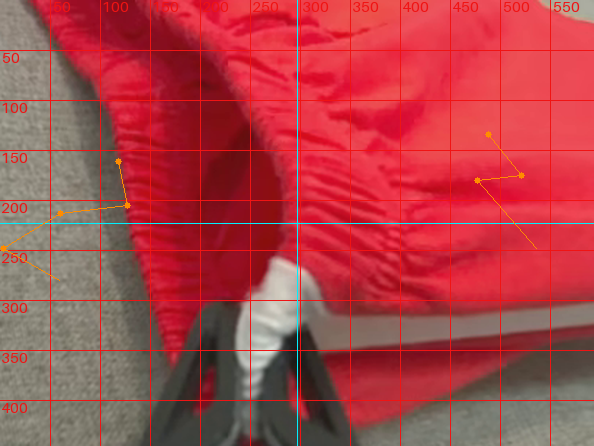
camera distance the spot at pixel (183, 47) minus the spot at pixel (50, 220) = 2.5 cm
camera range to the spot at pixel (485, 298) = 13.7 cm
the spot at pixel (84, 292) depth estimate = 12.4 cm
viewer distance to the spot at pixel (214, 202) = 14.1 cm
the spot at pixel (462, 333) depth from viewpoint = 14.1 cm
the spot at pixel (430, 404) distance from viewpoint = 14.7 cm
